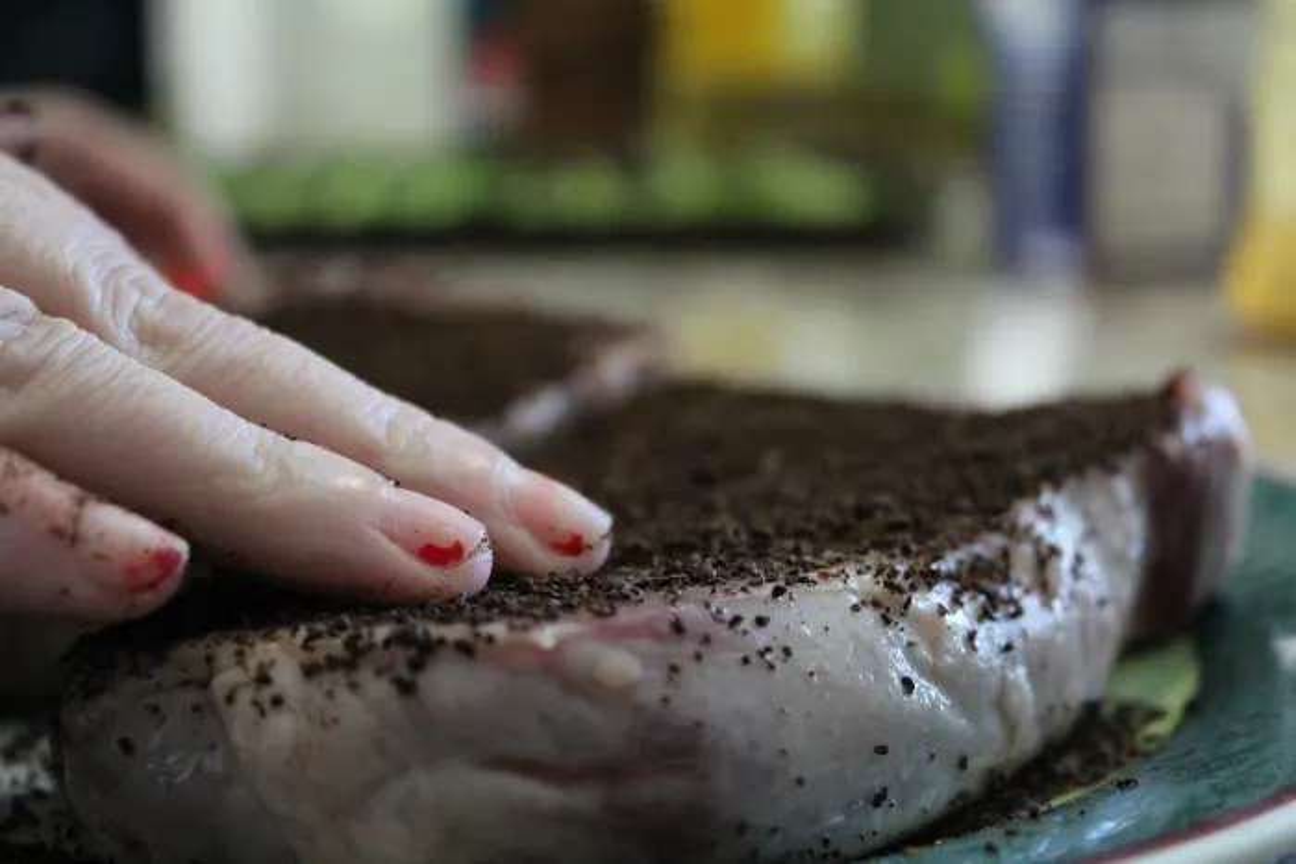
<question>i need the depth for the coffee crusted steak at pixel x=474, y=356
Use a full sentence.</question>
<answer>The range from the camera to the coffee crusted steak at pixel x=474, y=356 is 0.466 m.</answer>
